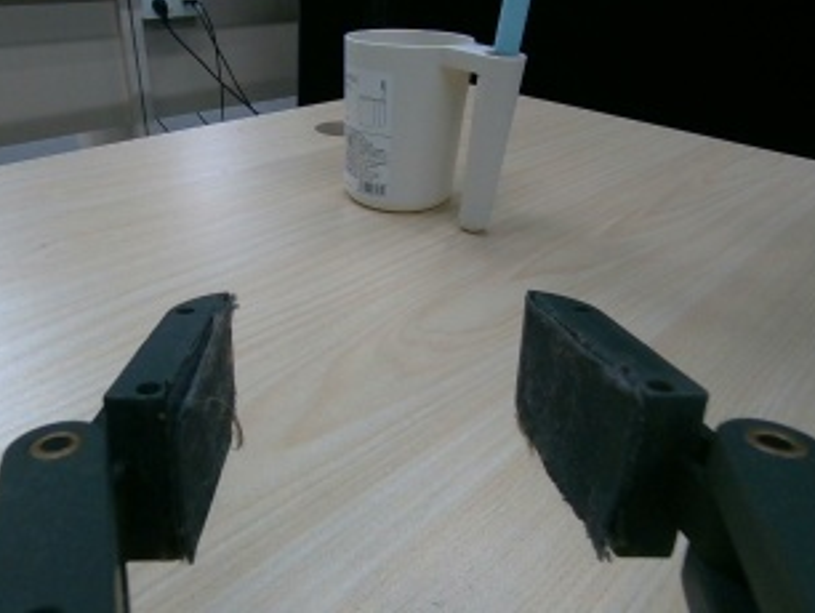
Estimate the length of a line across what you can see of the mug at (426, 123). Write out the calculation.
Actual size ≈ 9.5 cm
Endpoints: (346, 105), (504, 141)
Size in pixels = √((504 - 346)² + (141 - 105)²) = 162 px
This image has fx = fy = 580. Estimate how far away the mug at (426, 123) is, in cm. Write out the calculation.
Distance = focal length × actual size / size in pixels = 580 × 9.5 / 162 = 34.0 cm
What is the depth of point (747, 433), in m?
0.066
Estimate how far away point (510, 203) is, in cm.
38.2
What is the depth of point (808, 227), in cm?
36.2
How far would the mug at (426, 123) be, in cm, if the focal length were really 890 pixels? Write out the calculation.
Distance = focal length × actual size / size in pixels = 890 × 9.5 / 162 = 52.2 cm
